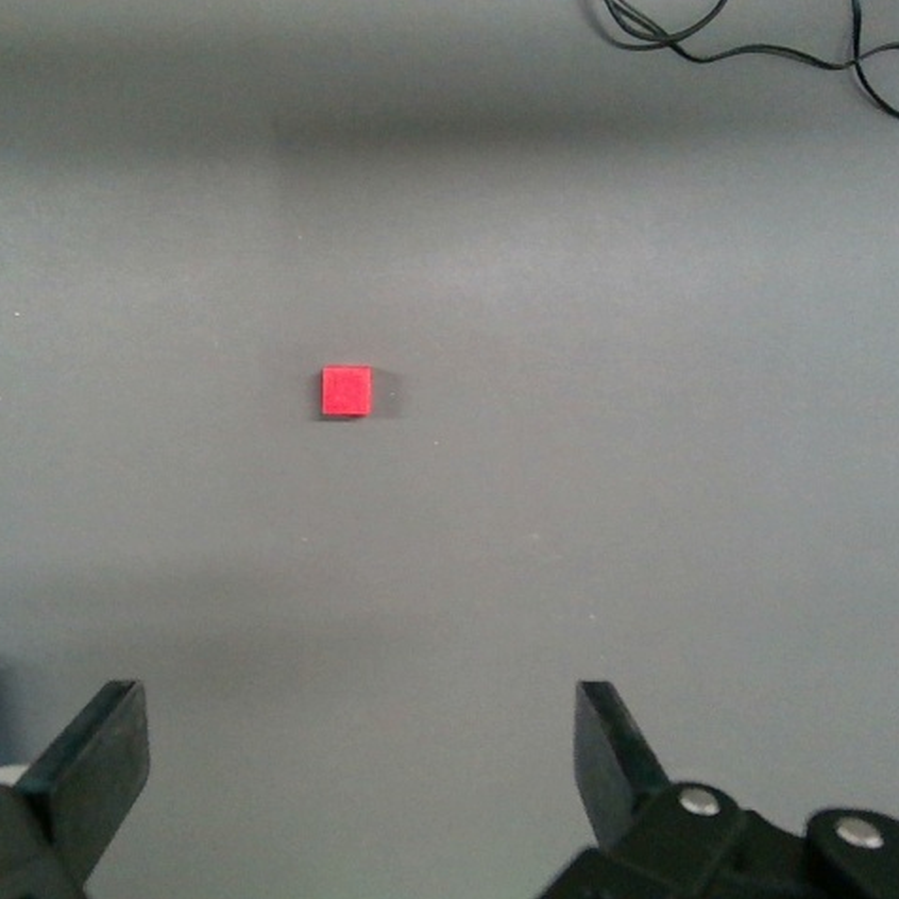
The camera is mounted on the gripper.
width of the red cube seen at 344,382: 3.8 centimeters
